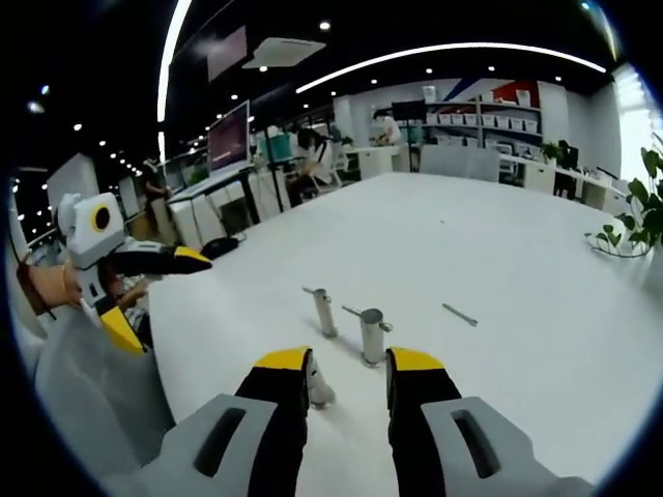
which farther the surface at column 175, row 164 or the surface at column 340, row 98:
the surface at column 340, row 98
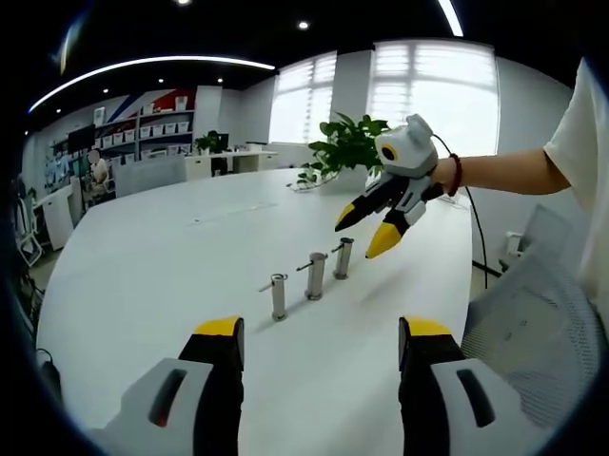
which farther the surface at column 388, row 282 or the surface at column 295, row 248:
the surface at column 295, row 248
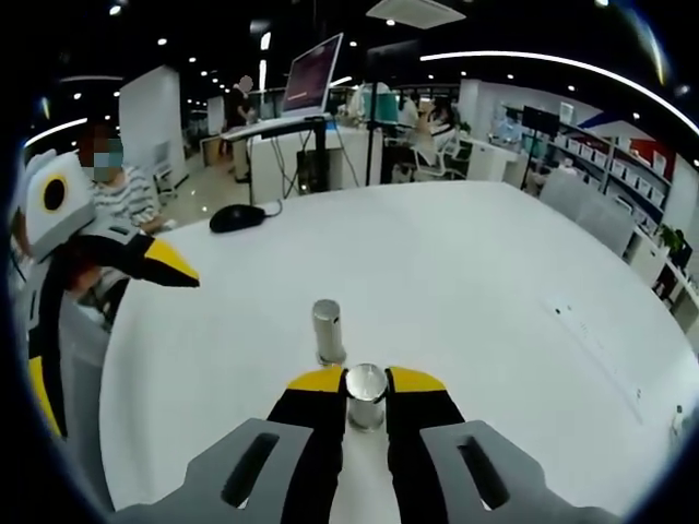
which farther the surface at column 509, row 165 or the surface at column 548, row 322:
the surface at column 509, row 165
